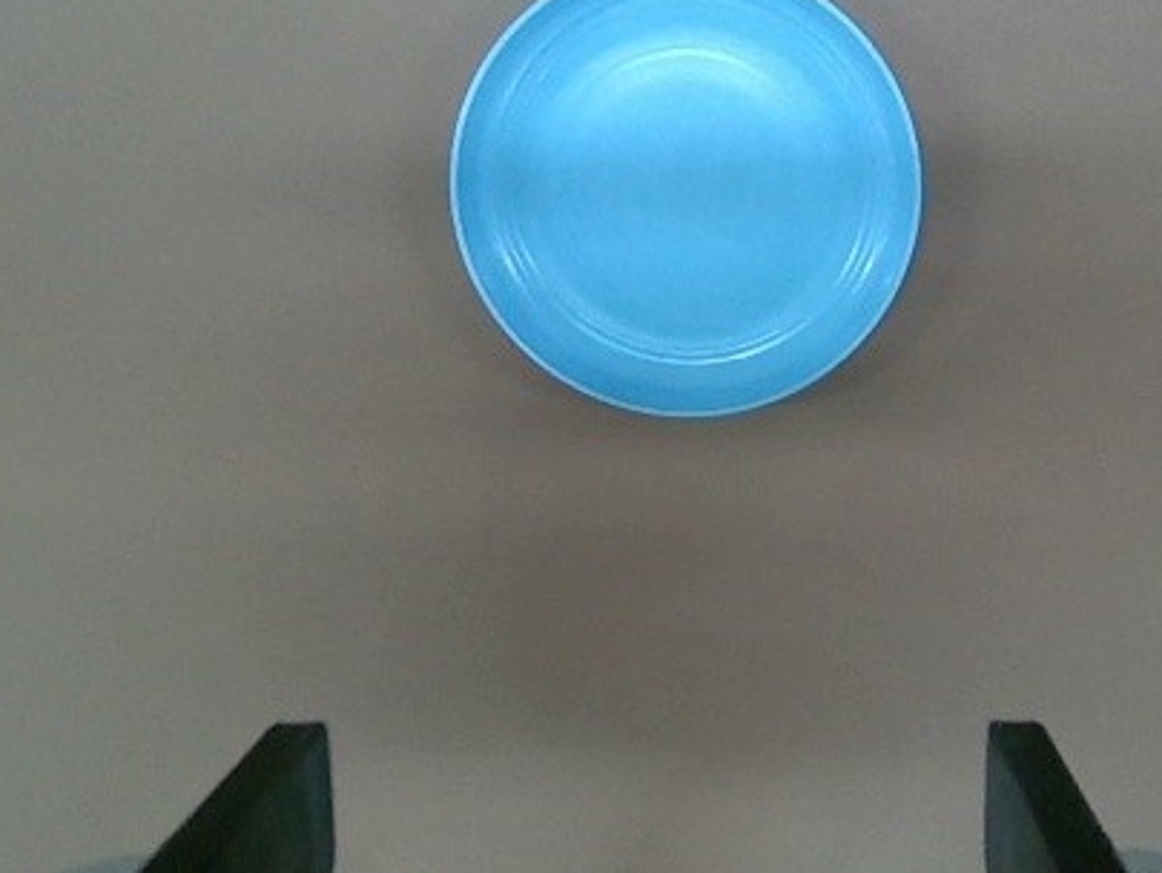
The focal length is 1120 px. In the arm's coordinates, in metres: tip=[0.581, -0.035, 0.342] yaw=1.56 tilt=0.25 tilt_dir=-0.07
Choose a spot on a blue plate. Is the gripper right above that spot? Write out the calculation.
Blue plate: at (687, 162)
Spot straight below the gripper: (717, 207)
Gap right in the picture ≈ -0.012 m
Gap up in the picture ≈ 0.020 m
Picture right, in the arm's axes = (cos(yaw), sin(yaw)) = (cos(1.56), sin(1.56)) = (0.011, 1.000)
Picture up, in the arm's axes = (-sin(yaw), cos(yaw)) = (-1.000, 0.011)
Move = gap right · picture right + gap up · picture up = -0.012 · (0.011, 1.000) + 0.020 · (-1.000, 0.011) = (-0.020, -0.012) m
Goal = tip + move = (0.581, -0.035) + (-0.020, -0.012) = (0.561, -0.047) m
Length of the move = √((-0.020)² + (-0.012)²) = 0.023 m
Lined up (within 0.02 m)? 0.023 ≥ 0.02, so no
